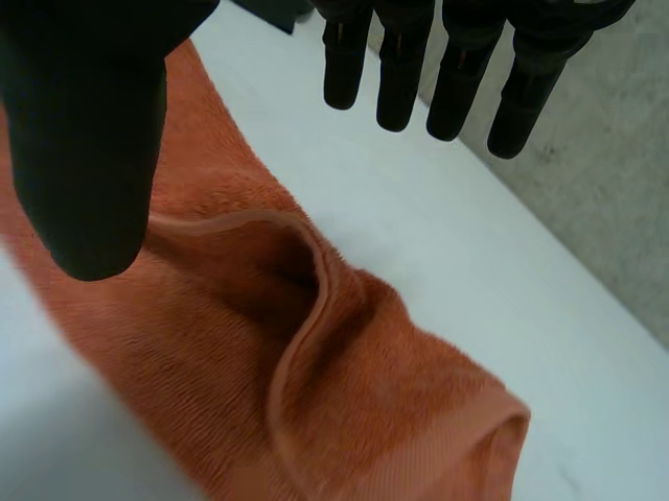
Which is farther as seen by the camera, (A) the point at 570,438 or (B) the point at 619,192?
(B) the point at 619,192

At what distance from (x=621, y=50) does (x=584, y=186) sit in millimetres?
167

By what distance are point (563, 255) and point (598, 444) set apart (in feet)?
0.950

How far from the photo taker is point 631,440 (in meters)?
0.359

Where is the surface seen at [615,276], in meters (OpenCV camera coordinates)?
(0.390, 0.040, 0.560)

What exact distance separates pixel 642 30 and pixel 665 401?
1.379 ft

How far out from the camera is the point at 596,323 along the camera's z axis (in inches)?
18.41

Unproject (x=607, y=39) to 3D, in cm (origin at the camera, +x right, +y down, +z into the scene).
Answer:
(34.0, -25.5, 50.0)

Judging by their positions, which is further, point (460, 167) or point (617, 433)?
point (460, 167)

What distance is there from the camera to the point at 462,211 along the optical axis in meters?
0.452

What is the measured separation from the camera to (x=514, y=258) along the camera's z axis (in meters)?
0.454

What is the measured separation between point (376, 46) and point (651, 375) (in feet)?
1.966

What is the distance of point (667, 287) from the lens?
0.527 m

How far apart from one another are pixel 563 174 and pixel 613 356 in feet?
0.835

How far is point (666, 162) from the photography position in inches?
19.55

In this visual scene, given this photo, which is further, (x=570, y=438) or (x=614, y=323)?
(x=614, y=323)

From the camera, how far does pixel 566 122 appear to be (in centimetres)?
54.9

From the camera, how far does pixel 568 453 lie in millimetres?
307

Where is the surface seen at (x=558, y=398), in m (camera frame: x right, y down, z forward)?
(0.191, 0.127, 0.342)

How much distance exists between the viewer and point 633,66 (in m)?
0.491

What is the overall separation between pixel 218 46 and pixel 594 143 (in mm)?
479
